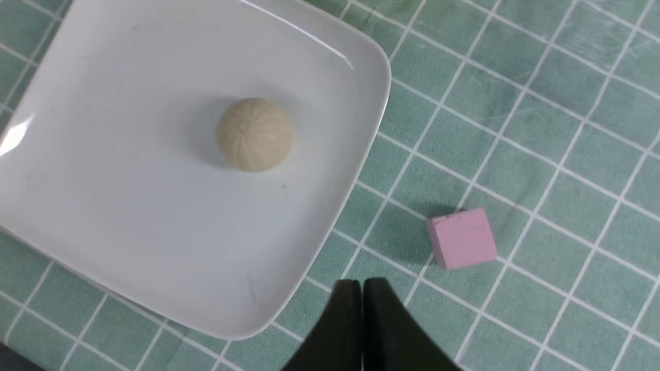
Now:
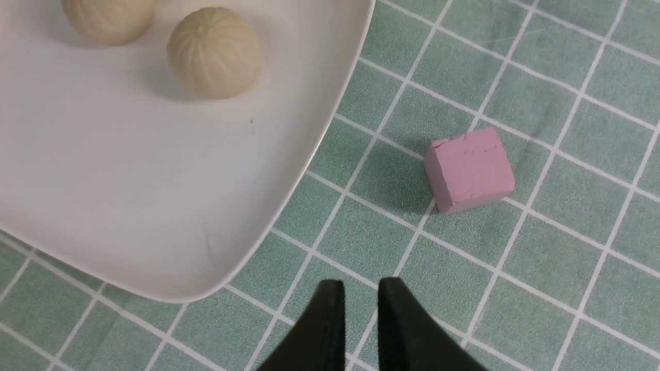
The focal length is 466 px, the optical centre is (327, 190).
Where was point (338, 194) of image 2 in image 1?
[355, 246]
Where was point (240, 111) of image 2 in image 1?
[275, 175]
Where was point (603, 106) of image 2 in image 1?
[576, 177]
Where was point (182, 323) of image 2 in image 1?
[232, 347]
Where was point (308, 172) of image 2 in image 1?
[331, 228]
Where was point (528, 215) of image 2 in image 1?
[508, 268]
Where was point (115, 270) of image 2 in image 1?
[178, 307]
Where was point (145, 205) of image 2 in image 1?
[199, 253]
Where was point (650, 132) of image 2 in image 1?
[614, 201]
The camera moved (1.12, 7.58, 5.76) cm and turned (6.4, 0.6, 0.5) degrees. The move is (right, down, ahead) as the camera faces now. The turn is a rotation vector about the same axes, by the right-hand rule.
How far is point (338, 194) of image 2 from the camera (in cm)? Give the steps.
Same point in image 1: (355, 246)
Lens distortion: small
With the camera's turn undone = (355, 246) rotated by (-6.4, -0.6, -0.5) degrees = (351, 299)
Disparity in y = 299 - 194 = 105 px
Pixels from centre = 299 - 190 = 109 px
Depth = (focal length · move down - pixels from centre · move ahead) / disparity = (466 · 7.58 - 109 · 5.76) / 105 = (3532.28 - 627.84) / 105 = 2904.44 / 105 = 27.7 cm
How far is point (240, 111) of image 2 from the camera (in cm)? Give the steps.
Same point in image 1: (275, 175)
Lens distortion: small
With the camera's turn undone = (275, 175) rotated by (-6.4, -0.6, -0.5) degrees = (270, 228)
Disparity in y = 228 - 111 = 117 px
Pixels from centre = 228 - 190 = 38 px
Depth = (focal length · move down - pixels from centre · move ahead) / disparity = (466 · 7.58 - 38 · 5.76) / 117 = (3532.28 - 218.88) / 117 = 3313.4 / 117 = 28.3 cm
